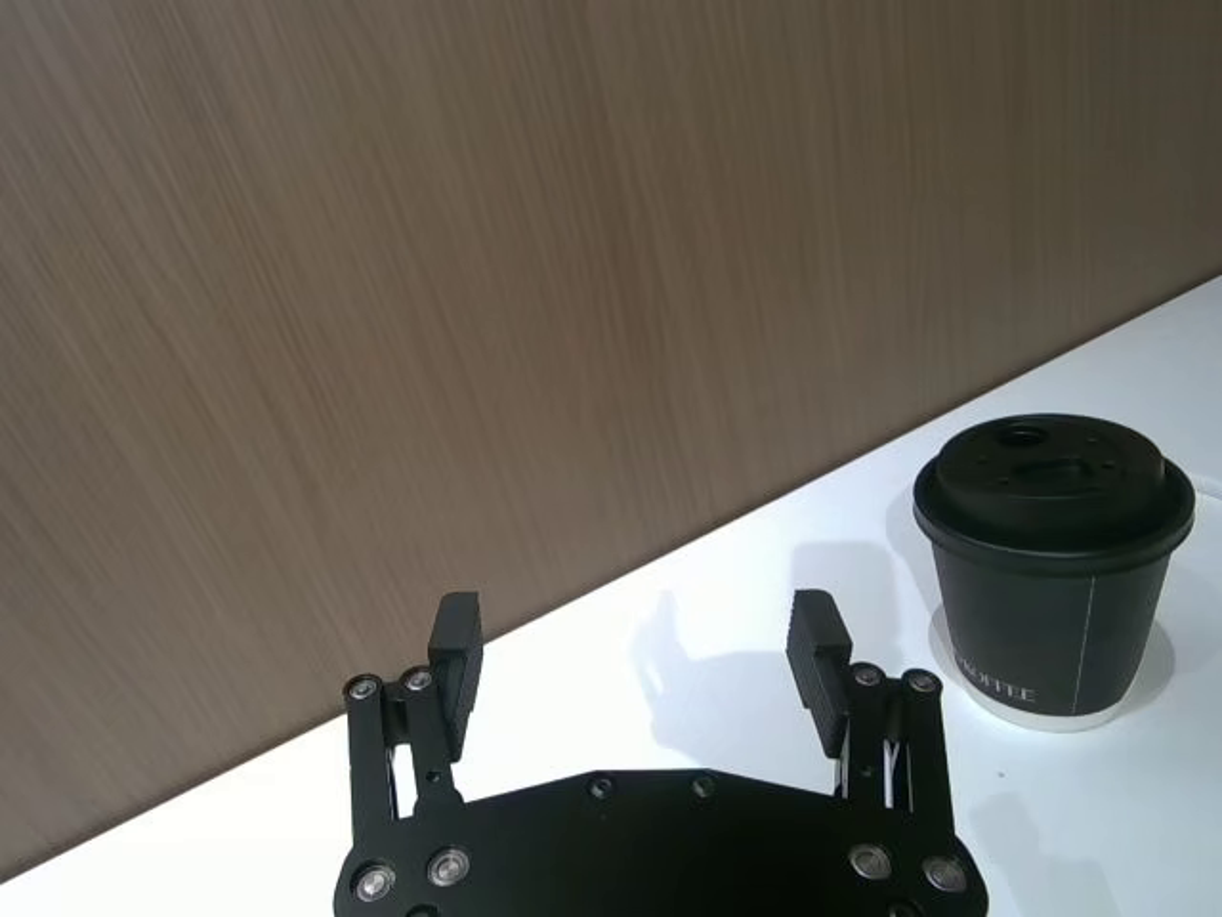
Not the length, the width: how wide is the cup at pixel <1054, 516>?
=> 87 millimetres
